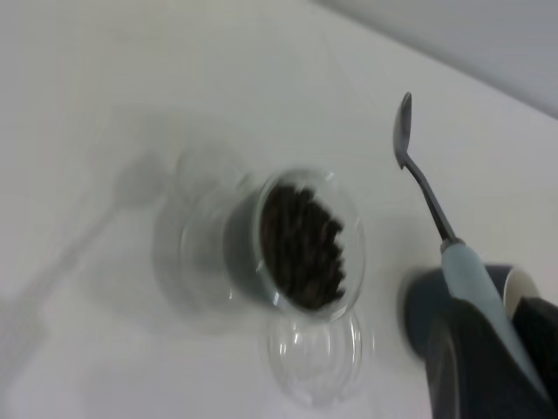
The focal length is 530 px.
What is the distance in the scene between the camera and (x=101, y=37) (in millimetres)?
320

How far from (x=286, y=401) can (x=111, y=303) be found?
140 mm

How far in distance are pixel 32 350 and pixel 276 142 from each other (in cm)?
21.9

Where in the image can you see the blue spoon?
(425,188)

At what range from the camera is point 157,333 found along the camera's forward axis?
0.994ft

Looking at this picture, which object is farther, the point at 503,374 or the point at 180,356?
the point at 180,356

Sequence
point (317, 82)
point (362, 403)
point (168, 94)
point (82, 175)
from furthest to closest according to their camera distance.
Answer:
point (317, 82)
point (362, 403)
point (168, 94)
point (82, 175)

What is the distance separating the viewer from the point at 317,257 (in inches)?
12.01

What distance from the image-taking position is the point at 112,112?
0.314 m

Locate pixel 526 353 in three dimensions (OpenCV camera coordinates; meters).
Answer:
(0.044, 0.025, 0.098)

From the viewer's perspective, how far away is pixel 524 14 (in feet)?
1.876

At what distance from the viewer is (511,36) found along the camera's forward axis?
1.987ft

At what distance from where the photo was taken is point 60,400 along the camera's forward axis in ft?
0.859

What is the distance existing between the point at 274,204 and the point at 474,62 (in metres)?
0.459

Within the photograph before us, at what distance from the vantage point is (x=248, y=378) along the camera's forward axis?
0.340m

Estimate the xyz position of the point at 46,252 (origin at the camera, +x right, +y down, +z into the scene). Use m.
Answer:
(-0.120, 0.019, 0.271)

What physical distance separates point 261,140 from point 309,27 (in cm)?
13.0

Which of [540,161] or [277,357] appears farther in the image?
[540,161]
